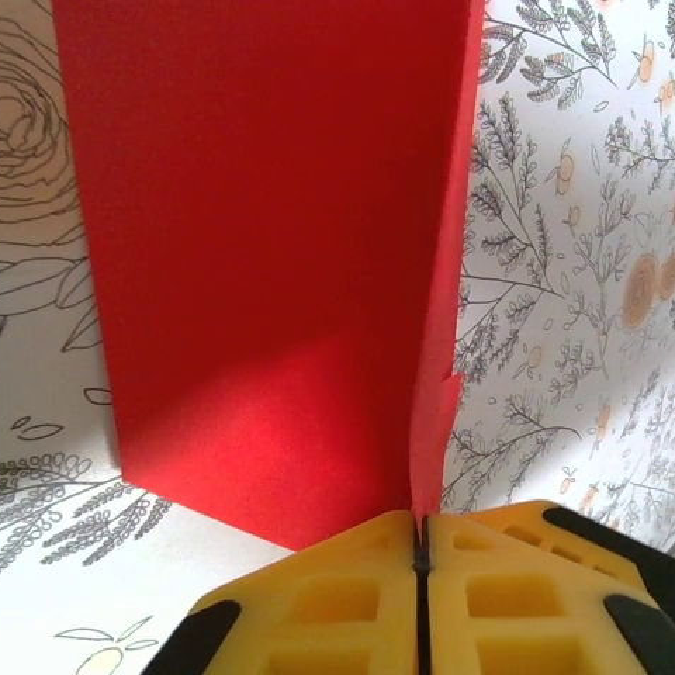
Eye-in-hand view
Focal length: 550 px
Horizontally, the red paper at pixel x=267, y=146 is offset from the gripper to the left.
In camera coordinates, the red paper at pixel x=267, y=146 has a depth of 3 in.
